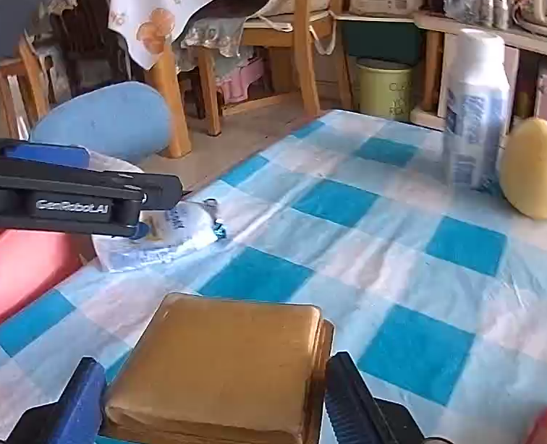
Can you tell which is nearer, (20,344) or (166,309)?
(166,309)

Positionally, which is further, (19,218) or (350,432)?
(19,218)

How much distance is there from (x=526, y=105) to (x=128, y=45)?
124.2 cm

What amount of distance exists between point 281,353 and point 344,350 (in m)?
0.12

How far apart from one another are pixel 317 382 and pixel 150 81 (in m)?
1.41

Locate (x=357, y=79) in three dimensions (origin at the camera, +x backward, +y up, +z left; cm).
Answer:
(-163.5, 54.7, -33.4)

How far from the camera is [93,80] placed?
5.157 ft

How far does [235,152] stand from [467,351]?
4.458 feet

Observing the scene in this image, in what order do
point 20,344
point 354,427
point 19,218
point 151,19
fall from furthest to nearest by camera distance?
1. point 151,19
2. point 20,344
3. point 19,218
4. point 354,427

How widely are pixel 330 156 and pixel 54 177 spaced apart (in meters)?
0.32

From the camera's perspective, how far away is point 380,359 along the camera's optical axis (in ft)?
0.74

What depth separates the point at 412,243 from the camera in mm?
309

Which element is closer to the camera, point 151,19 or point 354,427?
point 354,427

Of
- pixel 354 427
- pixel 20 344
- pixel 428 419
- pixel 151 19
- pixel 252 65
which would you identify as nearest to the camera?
pixel 354 427

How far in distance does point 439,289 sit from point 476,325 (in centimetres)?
3.6

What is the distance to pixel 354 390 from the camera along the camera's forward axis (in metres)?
0.10

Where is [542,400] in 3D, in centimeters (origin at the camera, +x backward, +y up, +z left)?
(-19.2, -9.0, -14.7)

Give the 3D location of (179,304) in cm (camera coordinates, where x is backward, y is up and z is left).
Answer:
(-14.1, -2.7, 3.0)

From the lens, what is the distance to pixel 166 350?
0.12 metres

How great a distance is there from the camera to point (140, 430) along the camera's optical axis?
102 millimetres

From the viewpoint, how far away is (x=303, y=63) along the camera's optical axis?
52.54 inches

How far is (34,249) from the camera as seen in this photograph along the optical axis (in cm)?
27.8

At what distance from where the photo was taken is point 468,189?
369 mm
